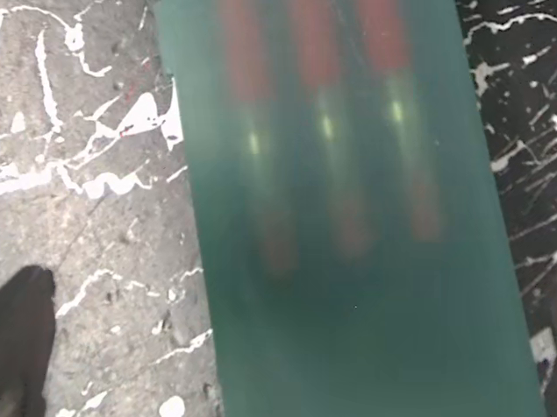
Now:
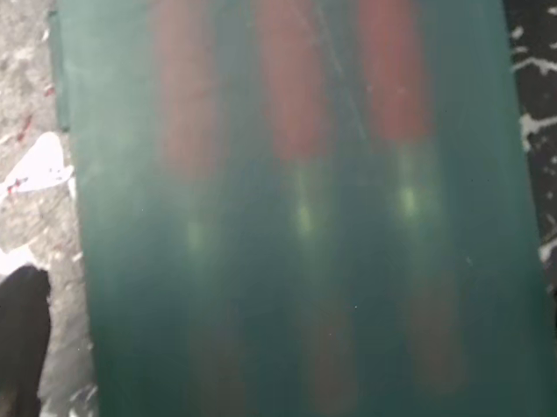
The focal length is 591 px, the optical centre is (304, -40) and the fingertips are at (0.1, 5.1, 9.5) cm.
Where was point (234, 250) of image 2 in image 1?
[281, 147]
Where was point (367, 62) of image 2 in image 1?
[362, 17]
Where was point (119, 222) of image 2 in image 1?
[205, 132]
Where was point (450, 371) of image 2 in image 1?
[431, 224]
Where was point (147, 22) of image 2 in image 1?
[216, 0]
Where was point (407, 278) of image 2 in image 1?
[398, 162]
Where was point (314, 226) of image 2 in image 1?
[333, 129]
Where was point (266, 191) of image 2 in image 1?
[300, 107]
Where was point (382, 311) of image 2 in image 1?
[382, 183]
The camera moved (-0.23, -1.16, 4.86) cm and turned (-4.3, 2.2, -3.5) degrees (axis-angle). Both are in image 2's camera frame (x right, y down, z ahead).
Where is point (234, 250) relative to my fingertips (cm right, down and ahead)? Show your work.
Match in image 1: (281, 147)
Lens distortion: small
Without the rotation = (281, 147) rotated by (4.3, -2.2, 3.5) degrees = (249, 97)
Disparity in y = 97 − 250 = -153 px
Pixels from centre = 97 − (-40) = 137 px
Depth = (focal length × move down − pixels from centre × move ahead) / disparity = (591 × (-1.16) − 137 × 4.86) / (-153) = (-685.56 − 665.82) / (-153) = -1351.38 / (-153) = 8.8 cm
Right of the camera ≈ -1.0 cm
Down from the camera ≈ 4.0 cm
Offset = (right, down, depth) − fingertips = (-1.0, 4.0, 8.8) − (0.1, 5.1, 9.5) = (-1.1, -1.1, -0.7) cm
Is that point where the fingertips would close? maybe
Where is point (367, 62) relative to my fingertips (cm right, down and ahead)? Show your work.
Match in image 1: (362, 17)
Lens distortion: small
Without the rotation = (362, 17) rotated by (4.3, -2.2, 3.5) degrees = (337, -25)
Disparity in y = -25 − 62 = -87 px
Pixels from centre = -25 − (-40) = 15 px
Depth = (focal length × move down − pixels from centre × move ahead) / disparity = (591 × (-1.16) − 15 × 4.86) / (-87) = (-685.56 − 72.9) / (-87) = -758.46 / (-87) = 8.7 cm
Right of the camera = (x − centre x) × depth / focal length = (367 − 304) × 8.7 / 591 = 0.9 cm
Down from the camera = (y − centre y) × depth / focal length = (62 − (-40)) × 8.7 / 591 = 1.5 cm
Offset = (right, down, depth) − fingertips = (0.9, 1.5, 8.7) − (0.1, 5.1, 9.5) = (0.8, -3.6, -0.8) cm
Is that point where the fingertips would close? no
